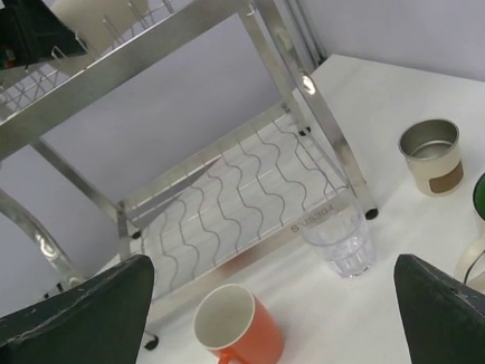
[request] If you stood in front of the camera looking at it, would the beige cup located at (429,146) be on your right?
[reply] No.
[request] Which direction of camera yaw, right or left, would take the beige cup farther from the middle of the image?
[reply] Left.
